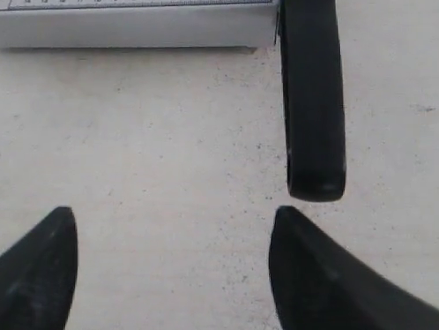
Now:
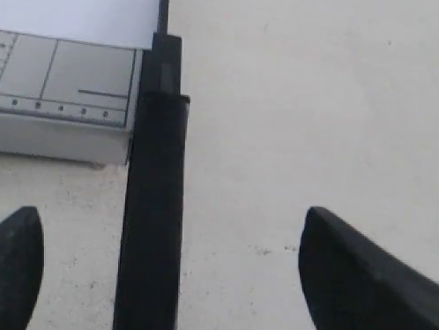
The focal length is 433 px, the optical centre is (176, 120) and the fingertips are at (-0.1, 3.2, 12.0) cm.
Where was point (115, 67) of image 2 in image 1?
out of view
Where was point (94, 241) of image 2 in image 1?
[255, 112]
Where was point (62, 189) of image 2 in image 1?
[220, 73]
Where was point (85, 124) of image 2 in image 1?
[234, 5]
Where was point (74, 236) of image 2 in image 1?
[237, 110]
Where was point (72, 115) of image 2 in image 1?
out of view
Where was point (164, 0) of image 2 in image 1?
out of view
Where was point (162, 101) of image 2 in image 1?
out of view
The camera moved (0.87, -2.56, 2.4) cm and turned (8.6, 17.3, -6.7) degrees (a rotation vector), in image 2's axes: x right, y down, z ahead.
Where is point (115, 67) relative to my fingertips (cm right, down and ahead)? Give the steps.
Match in image 1: out of view, so can't triangulate
Depth by eye ≈ 21.8 cm
Right of the camera = (x − centre x) × depth / focal length = (115 − 176) × 21.8 / 433 = -3.1 cm
Down from the camera = (y − centre y) × depth / focal length = (67 − 120) × 21.8 / 433 = -2.7 cm
Offset = (right, down, depth) − fingertips = (-3.1, -2.7, 21.8) − (-0.1, 3.2, 12.0) = (-3.0, -5.9, 9.8) cm
Between the fingers? no
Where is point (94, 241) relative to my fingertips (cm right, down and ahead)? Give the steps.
Match in image 1: (255, 112)
Lens distortion: small
Without the rotation = (255, 112) rotated by (-8.6, -17.3, 6.7) degrees = (120, 179)
Disparity in y = 179 − 241 = -62 px
Pixels from centre = 179 − 120 = 59 px
Depth = (focal length × move down − pixels from centre × move ahead) / disparity = (433 × (-2.56) − 59 × 2.4) / (-62) = (-1108.48 − 141.6) / (-62) = -1250.08 / (-62) = 20.2 cm
Right of the camera = (x − centre x) × depth / focal length = (94 − 176) × 20.2 / 433 = -3.8 cm
Down from the camera = (y − centre y) × depth / focal length = (241 − 120) × 20.2 / 433 = 5.6 cm
Offset = (right, down, depth) − fingertips = (-3.8, 5.6, 20.2) − (-0.1, 3.2, 12.0) = (-3.7, 2.4, 8.2) cm
Between the fingers? no
